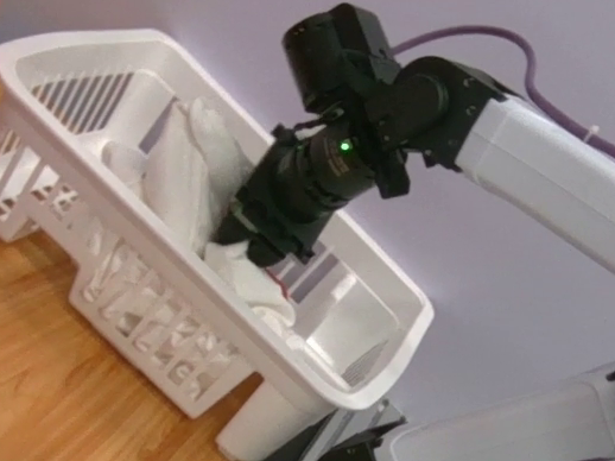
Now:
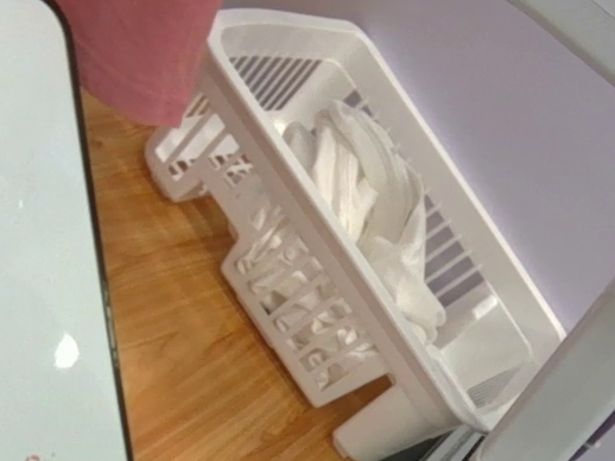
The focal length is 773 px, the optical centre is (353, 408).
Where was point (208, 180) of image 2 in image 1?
[36, 214]
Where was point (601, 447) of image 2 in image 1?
[480, 398]
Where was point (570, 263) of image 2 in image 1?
[424, 230]
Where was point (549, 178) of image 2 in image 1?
hidden
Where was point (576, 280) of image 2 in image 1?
[424, 244]
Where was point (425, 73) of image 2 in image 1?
[239, 67]
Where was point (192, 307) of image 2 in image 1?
[43, 341]
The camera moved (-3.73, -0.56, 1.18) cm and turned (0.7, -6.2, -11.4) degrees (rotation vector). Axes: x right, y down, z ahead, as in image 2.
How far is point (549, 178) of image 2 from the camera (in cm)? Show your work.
Match in image 1: hidden, so can't triangulate
Estimated depth ≈ 81.0 cm
